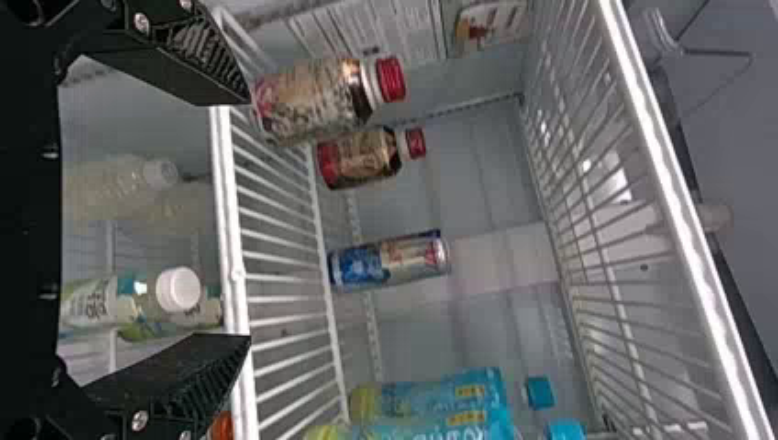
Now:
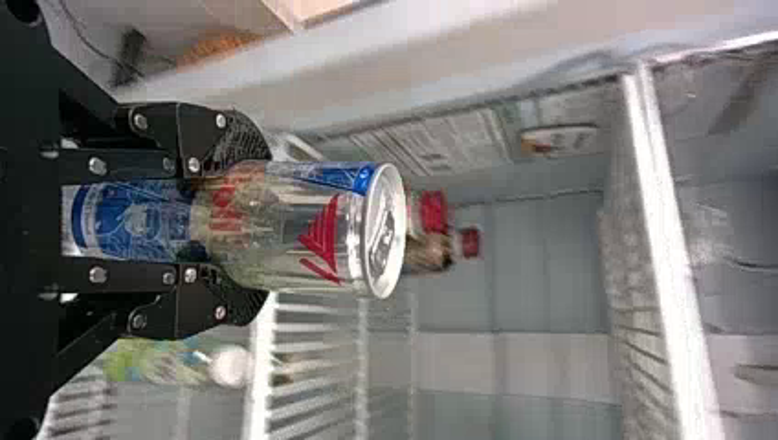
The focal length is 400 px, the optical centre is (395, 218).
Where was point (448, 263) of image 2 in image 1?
[395, 161]
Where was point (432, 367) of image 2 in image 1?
[386, 288]
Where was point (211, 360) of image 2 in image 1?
[155, 284]
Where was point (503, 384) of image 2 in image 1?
[458, 287]
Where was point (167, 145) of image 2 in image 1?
moved
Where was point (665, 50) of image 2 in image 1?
out of view
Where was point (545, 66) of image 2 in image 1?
out of view
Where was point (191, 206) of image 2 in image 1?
out of view
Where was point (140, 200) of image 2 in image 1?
out of view
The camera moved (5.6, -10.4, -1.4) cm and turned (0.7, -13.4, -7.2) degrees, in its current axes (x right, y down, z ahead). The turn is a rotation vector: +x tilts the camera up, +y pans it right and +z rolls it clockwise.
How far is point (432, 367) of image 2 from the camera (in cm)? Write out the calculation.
In image 1: (386, 288)
Lens distortion: small
With the camera's turn undone = (386, 288) rotated by (-0.7, 13.4, 7.2) degrees = (471, 299)
Shift in y = 299 - 367 = -68 px
Pixels from centre = 299 - 218 = 81 px
Depth = (focal length * move down - pixels from centre * move ahead) / shift = (400 * (-10.4) - 81 * (-1.4)) / (-68) = (-4160 - (-113.4)) / (-68) = -4046.6 / (-68) = 59.5 cm
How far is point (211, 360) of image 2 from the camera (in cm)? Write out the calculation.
In image 1: (155, 284)
Lens distortion: small
With the camera's turn undone = (155, 284) rotated by (-0.7, 13.4, 7.2) degrees = (262, 260)
Shift in y = 260 - 360 = -100 px
Pixels from centre = 260 - 218 = 42 px
Depth = (focal length * move down - pixels from centre * move ahead) / shift = (400 * (-10.4) - 42 * (-1.4)) / (-100) = (-4160 - (-58.8)) / (-100) = -4101.2 / (-100) = 41.0 cm
